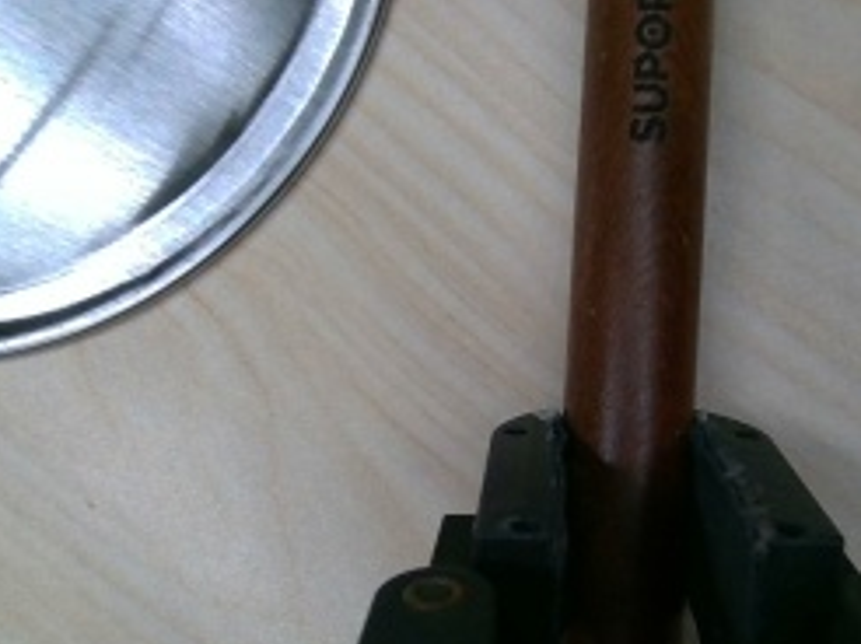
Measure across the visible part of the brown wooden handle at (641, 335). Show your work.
Actual size: about 1.5 cm
Endpoints: (571, 332), (694, 338)
Apparent size = sqrt((694 - 571)^2 + (338 - 332)^2) = 123 px
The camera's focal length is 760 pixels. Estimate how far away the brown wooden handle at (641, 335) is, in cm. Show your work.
Distance from the camera = focal length * actual size / apparent size = 760 * 1.5 / 123 = 9.3 cm
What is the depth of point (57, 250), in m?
0.121
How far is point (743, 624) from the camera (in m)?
0.073
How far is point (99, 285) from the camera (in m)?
0.120
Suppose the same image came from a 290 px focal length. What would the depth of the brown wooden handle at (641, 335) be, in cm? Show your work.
Distance from the camera = focal length * actual size / apparent size = 290 * 1.5 / 123 = 3.5 cm
